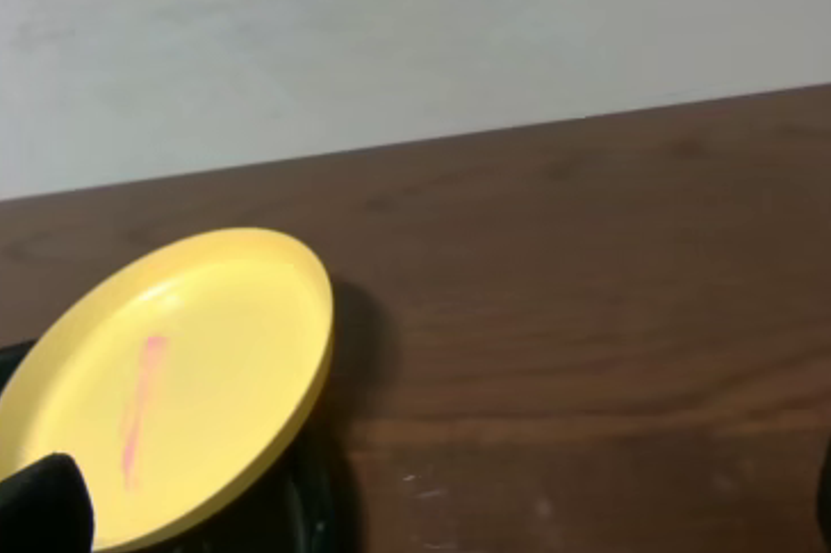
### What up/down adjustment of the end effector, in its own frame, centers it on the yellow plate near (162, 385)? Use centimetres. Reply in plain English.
Move the gripper 15.1 cm down.

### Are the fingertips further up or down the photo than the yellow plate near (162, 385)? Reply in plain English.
In the photo, the fingertips appear further down.

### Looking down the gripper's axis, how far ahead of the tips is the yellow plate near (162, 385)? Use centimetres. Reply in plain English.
About 23.1 cm.

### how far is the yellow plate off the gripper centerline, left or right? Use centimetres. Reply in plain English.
Estimate: 13.7 cm left.

